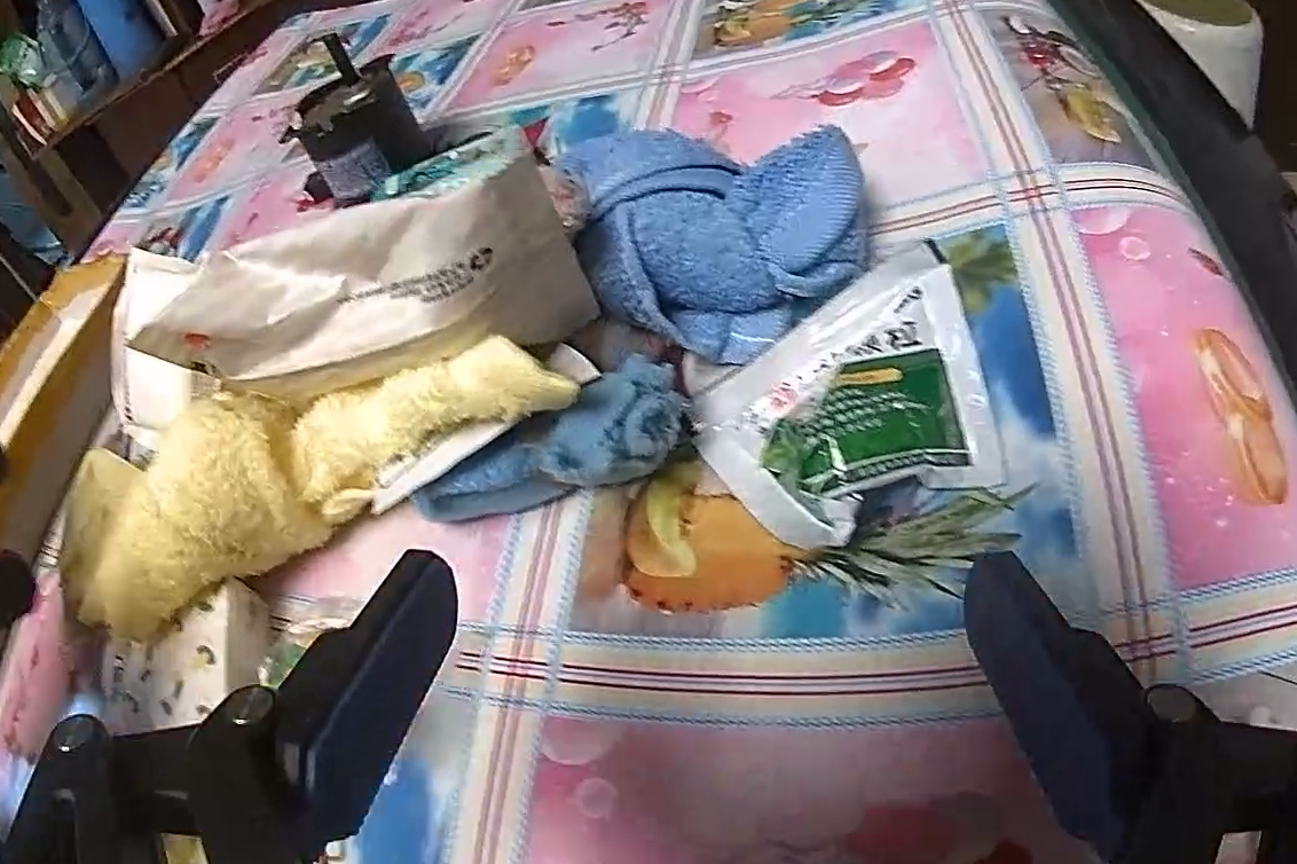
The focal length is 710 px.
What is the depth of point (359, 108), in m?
0.28
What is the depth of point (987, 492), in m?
0.16
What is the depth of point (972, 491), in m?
0.16
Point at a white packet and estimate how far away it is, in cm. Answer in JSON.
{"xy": [867, 395], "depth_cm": 16.4}
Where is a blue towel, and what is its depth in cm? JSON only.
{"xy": [708, 251], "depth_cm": 19.6}
